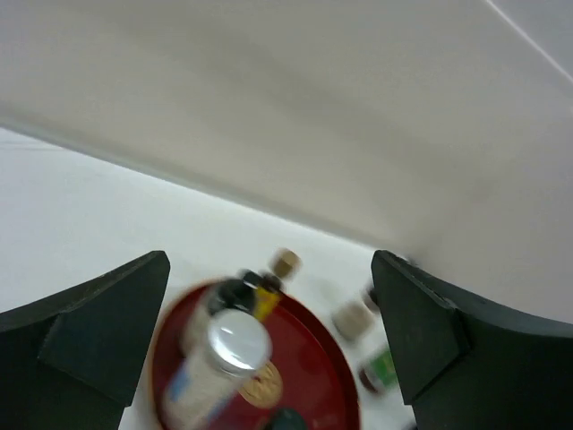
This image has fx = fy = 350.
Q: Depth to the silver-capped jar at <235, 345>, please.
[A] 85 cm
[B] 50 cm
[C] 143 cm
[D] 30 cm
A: D
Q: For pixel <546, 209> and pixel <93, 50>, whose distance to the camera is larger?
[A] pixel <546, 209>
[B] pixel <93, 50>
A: A
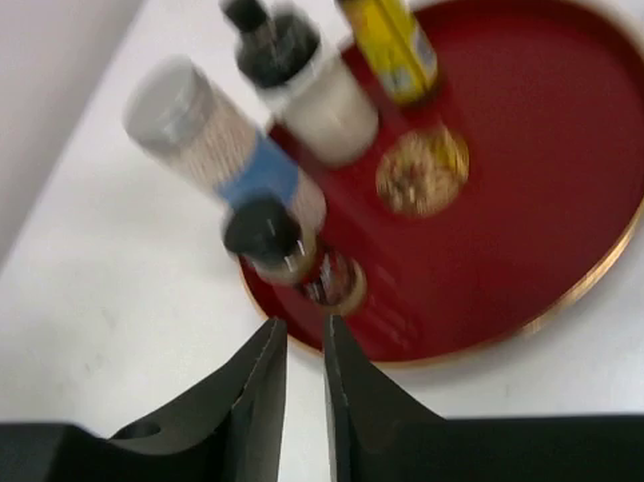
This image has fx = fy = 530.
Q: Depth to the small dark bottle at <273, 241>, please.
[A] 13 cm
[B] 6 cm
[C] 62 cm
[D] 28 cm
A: D
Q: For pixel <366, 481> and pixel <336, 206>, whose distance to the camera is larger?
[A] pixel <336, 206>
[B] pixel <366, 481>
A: A
